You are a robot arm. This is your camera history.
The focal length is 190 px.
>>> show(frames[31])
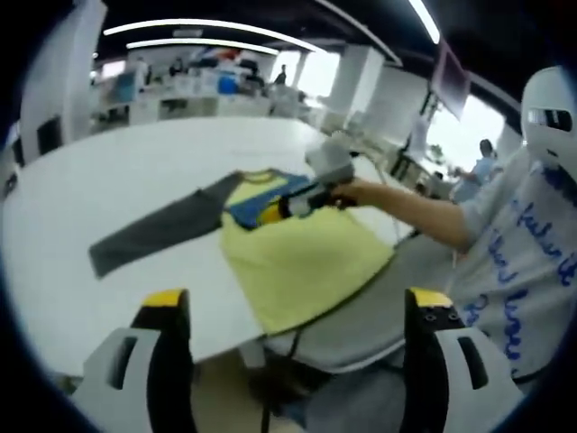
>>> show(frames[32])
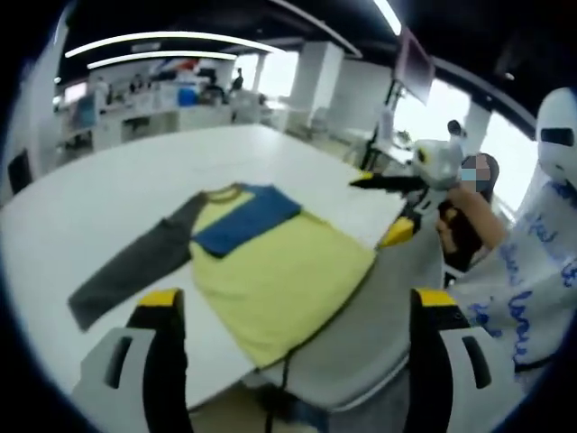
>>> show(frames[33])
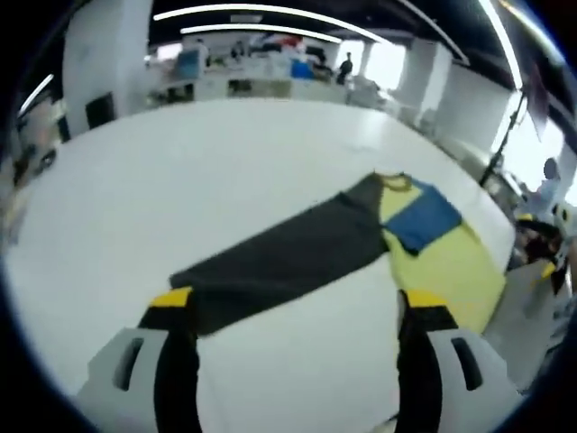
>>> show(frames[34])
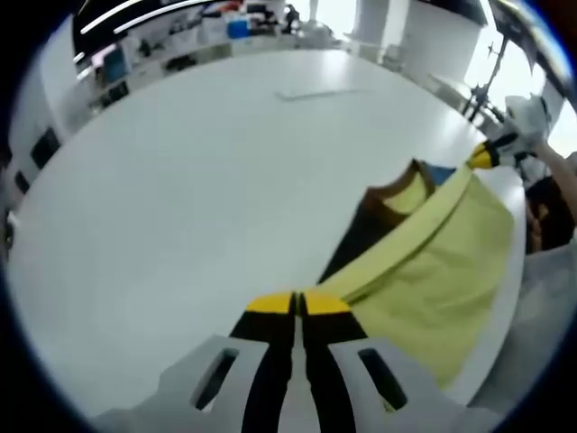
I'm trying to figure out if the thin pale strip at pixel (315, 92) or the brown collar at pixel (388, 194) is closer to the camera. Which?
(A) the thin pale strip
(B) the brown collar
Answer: B
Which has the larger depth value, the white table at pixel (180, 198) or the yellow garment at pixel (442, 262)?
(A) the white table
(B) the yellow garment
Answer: A
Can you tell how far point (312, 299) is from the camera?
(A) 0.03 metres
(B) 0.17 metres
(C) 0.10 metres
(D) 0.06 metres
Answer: C
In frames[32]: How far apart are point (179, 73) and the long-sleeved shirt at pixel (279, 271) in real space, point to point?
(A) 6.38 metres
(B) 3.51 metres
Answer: A
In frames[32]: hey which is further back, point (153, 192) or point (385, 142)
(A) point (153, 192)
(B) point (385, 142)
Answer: B
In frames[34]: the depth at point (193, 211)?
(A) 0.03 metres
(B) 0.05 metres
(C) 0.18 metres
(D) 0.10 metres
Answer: C
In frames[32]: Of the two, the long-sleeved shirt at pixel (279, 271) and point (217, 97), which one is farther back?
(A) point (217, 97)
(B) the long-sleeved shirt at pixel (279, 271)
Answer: A
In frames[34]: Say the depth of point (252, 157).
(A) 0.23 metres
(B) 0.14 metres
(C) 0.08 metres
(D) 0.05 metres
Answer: A
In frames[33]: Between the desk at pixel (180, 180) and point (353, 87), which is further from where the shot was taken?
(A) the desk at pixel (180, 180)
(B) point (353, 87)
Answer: B
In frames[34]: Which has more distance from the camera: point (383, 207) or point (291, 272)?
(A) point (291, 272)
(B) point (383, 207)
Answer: B
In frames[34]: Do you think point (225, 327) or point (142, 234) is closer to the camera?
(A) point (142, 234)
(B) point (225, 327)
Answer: B
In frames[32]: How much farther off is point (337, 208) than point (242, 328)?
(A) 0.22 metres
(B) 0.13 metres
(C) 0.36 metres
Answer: C
